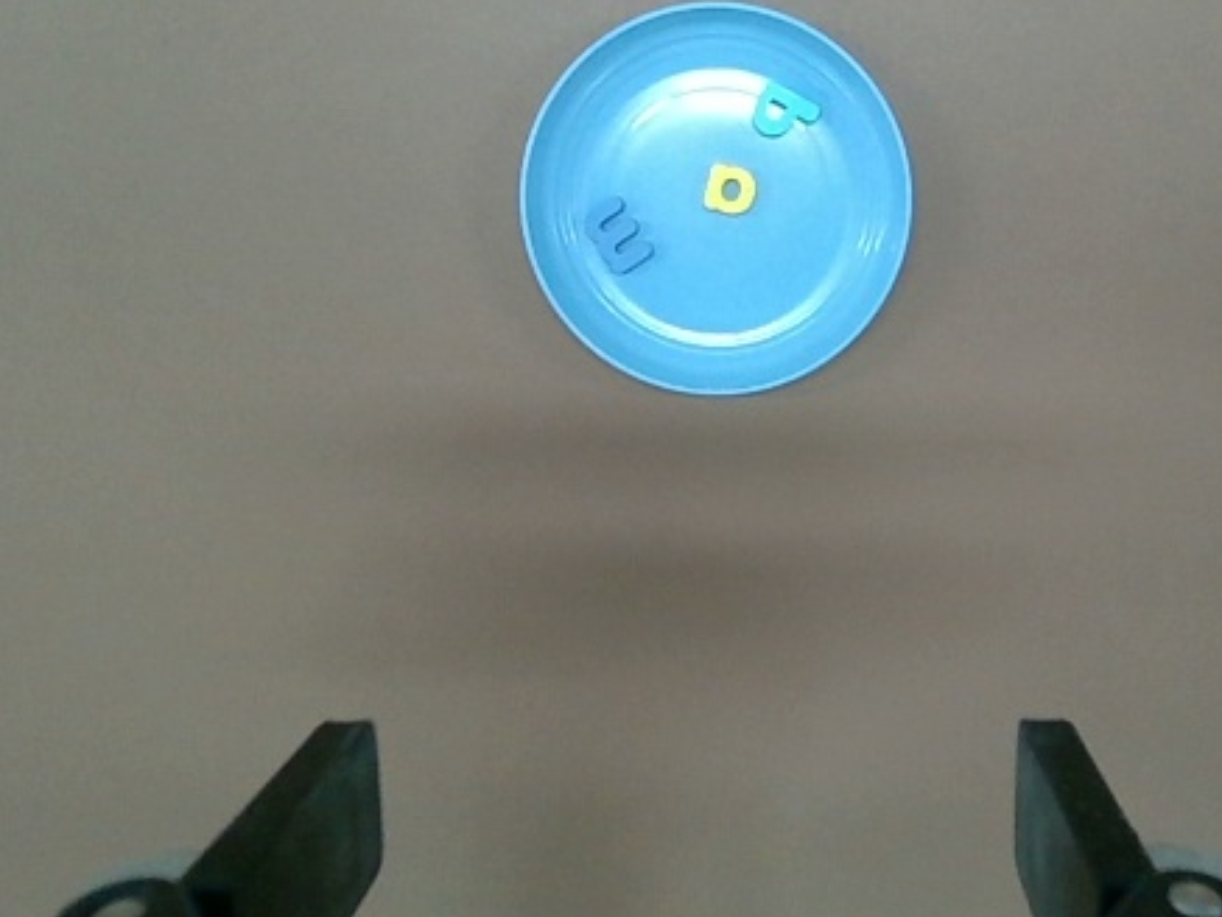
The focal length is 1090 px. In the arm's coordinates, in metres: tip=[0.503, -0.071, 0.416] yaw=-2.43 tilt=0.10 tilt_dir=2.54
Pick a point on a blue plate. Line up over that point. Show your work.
Blue plate: at (706, 308)
Going straight down, the gripper lands at: (728, 307)
Offset right in the picture: about -0.011 m
Offset up in the picture: about 0.001 m
Picture right, in the arm's axes = (cos(yaw), sin(yaw)) = (cos(-2.43), sin(-2.43)) = (-0.757, -0.653)
Picture up, in the arm's axes = (-sin(yaw), cos(yaw)) = (0.653, -0.757)
Move = offset right * picture right + offset up * picture up = -0.011 * (-0.757, -0.653) + 0.001 * (0.653, -0.757) = (0.009, 0.006) m
Target = tip + move = (0.503, -0.071) + (0.009, 0.006) = (0.512, -0.065) m
Length of the move = sqrt(0.009^2 + 0.006^2) = 0.011 m
Lined up before moving (within 0.02 m)? 0.011 < 0.02, so yes
